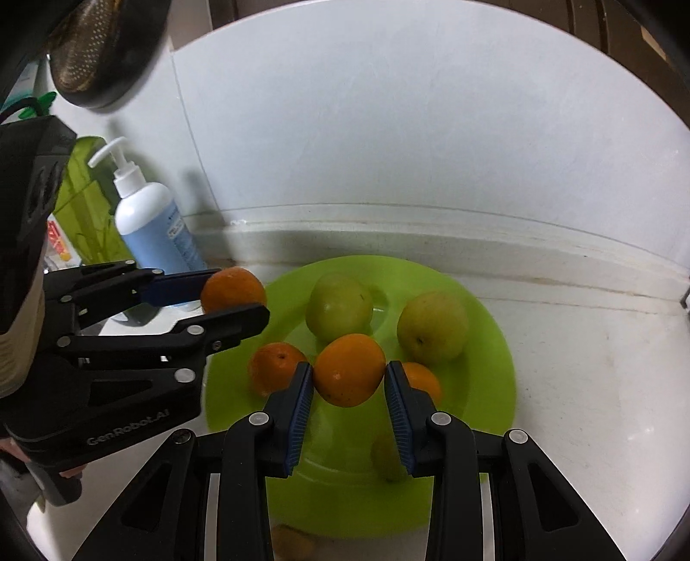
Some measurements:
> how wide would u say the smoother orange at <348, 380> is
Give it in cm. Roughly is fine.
4 cm
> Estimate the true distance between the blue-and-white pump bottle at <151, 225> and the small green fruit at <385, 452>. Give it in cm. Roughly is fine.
23 cm
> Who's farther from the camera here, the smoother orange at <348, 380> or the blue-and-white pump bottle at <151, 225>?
the blue-and-white pump bottle
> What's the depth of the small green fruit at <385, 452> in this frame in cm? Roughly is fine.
13 cm
